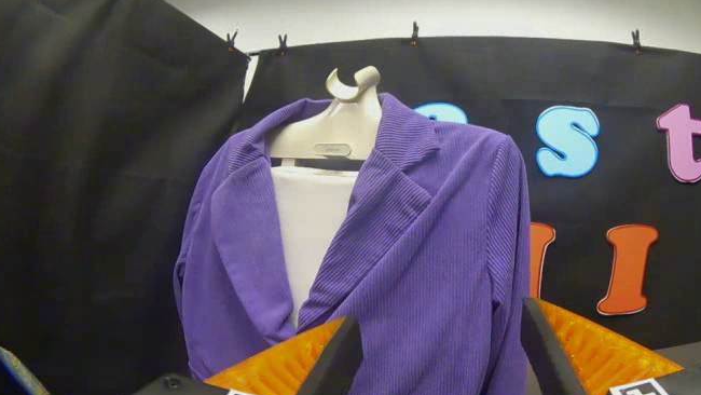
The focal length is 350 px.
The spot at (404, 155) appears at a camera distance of 36.9 centimetres.
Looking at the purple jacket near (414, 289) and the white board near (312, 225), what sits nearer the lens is the purple jacket.
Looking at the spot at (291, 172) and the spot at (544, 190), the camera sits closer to the spot at (291, 172).
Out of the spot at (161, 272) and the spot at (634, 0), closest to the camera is the spot at (161, 272).
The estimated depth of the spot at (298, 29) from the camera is 182.8 centimetres.
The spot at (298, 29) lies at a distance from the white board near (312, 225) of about 184.6 centimetres.
